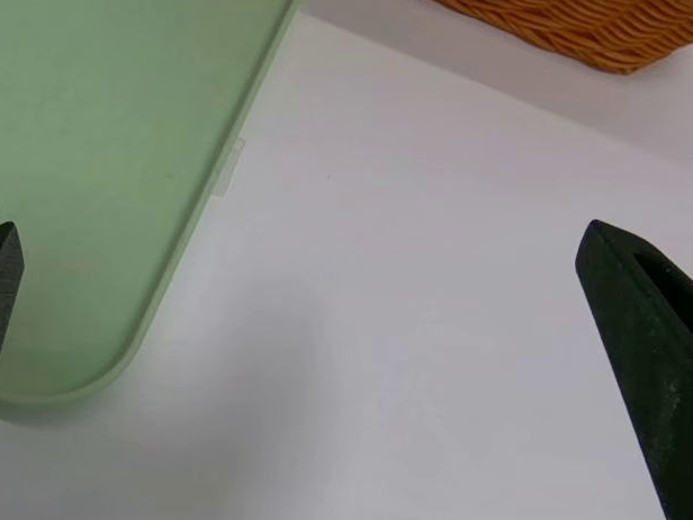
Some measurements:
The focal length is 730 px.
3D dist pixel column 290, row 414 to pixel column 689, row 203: 22.0 cm
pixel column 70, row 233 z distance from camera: 26.0 cm
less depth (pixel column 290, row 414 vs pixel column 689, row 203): pixel column 290, row 414
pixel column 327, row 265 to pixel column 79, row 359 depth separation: 4.9 cm
